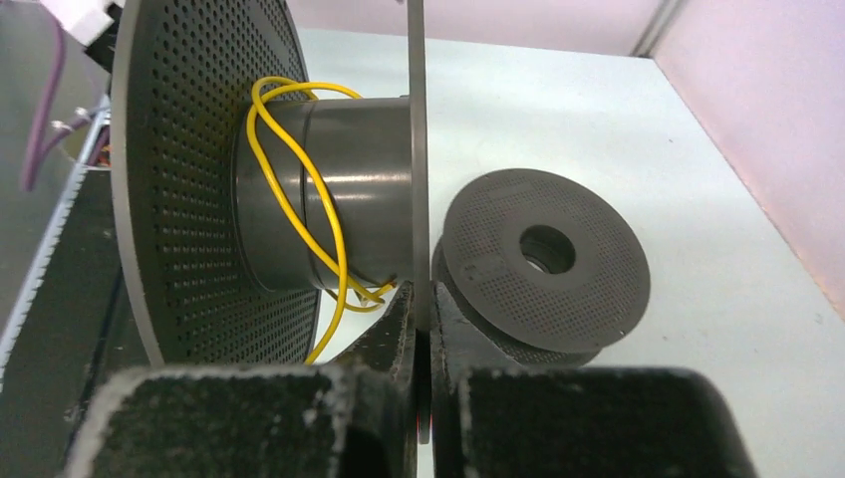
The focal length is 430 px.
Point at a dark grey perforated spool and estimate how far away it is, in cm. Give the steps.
Pixel: (526, 216)
Opposite edges: (452, 202), (639, 319)
Apparent size = sqrt((639 - 452)**2 + (319 - 202)**2) = 221 px
Real size ~ 19.4 cm
Depth = focal length * real size / apparent size = 430 * 19.4 / 221 = 37.7 cm
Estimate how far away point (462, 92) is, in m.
0.624
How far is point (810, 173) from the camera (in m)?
0.552
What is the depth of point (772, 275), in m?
0.520
